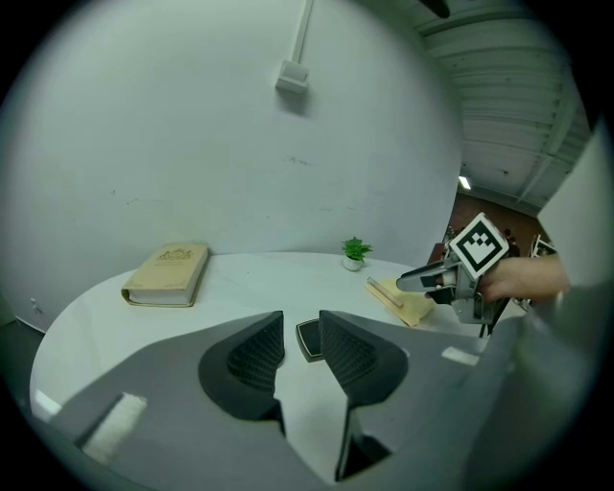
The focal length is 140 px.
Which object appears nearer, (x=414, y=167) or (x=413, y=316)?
(x=413, y=316)

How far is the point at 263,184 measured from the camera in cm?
41.5

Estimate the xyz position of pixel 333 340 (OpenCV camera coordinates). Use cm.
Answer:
(2.0, 6.6, 8.6)

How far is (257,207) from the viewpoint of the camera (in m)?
0.436

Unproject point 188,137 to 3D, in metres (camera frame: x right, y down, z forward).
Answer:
(-0.313, -0.289, 0.276)

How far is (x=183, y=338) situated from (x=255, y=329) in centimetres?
4.2

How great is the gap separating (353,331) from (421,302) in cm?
38.8

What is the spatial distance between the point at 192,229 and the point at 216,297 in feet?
0.788

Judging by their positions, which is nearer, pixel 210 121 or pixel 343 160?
pixel 210 121

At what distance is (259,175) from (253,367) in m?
0.447

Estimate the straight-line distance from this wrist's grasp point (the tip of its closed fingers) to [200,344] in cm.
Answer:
8.1

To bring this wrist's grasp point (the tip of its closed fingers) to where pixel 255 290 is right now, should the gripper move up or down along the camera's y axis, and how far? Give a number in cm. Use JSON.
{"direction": "down", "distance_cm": 5.7}

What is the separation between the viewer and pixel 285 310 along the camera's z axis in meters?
0.280

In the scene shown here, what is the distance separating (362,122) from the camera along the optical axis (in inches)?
17.72

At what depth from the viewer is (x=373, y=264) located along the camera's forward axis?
1.729 feet

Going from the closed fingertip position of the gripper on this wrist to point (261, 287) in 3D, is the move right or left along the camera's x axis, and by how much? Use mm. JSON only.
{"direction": "left", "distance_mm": 110}

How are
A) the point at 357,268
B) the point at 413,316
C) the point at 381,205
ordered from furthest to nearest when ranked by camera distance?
the point at 381,205, the point at 357,268, the point at 413,316

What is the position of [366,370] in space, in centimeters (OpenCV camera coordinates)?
(3.0, 6.1, 5.3)

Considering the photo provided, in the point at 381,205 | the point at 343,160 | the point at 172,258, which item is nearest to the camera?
the point at 172,258

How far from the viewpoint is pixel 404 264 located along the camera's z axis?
1.026 meters

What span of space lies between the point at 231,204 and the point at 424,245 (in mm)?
1517

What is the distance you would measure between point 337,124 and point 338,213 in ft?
1.109

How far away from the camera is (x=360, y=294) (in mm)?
352

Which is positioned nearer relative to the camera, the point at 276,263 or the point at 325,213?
the point at 276,263

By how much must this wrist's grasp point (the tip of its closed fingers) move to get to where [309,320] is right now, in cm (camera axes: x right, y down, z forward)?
(0.3, 8.6, 13.1)

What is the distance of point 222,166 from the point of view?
0.348 m

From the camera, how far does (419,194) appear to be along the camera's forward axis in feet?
2.580
